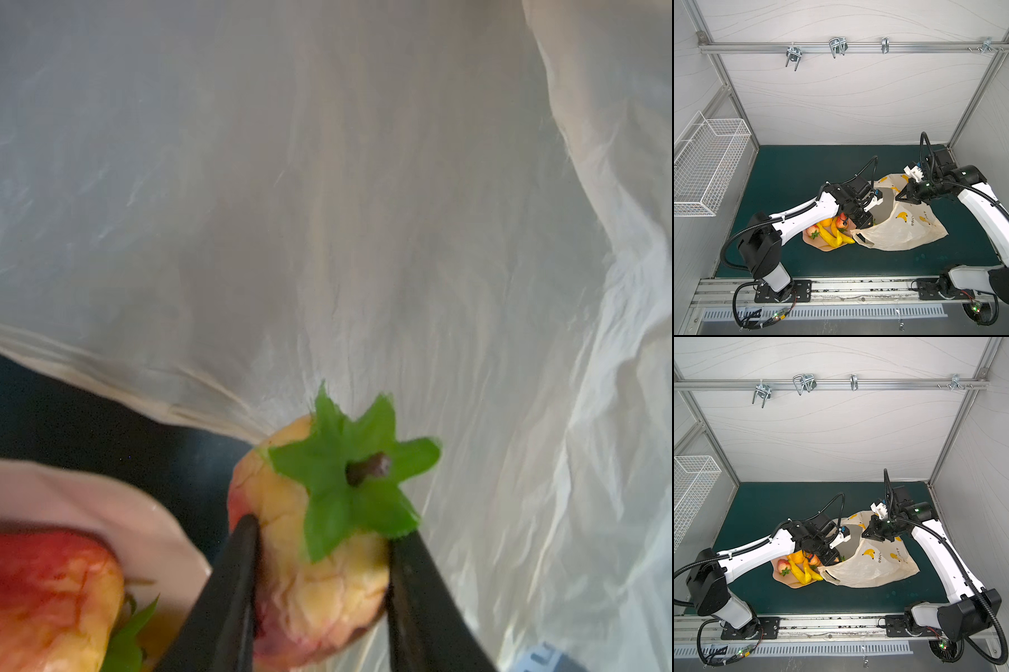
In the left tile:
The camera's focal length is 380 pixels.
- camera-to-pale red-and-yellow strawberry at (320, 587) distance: 7.4 cm
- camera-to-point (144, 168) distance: 17.9 cm
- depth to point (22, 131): 16.2 cm
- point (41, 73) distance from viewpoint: 16.3 cm
